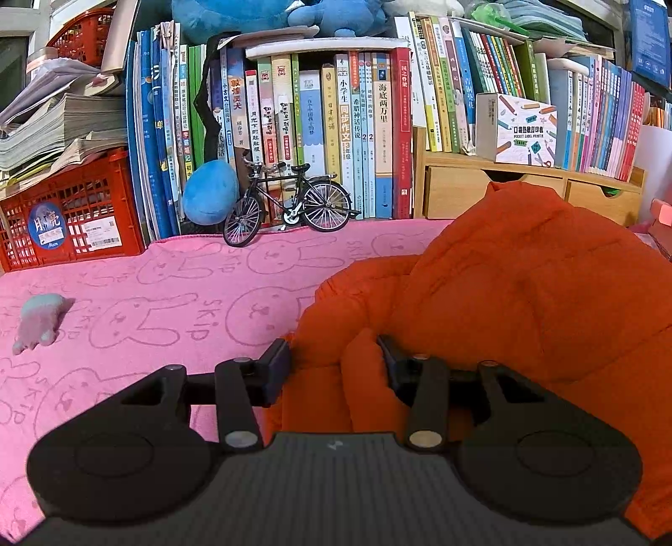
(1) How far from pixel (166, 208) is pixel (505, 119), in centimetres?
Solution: 44.7cm.
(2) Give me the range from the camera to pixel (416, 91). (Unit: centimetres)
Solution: 37.0cm.
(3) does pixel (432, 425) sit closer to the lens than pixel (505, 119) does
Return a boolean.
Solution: True
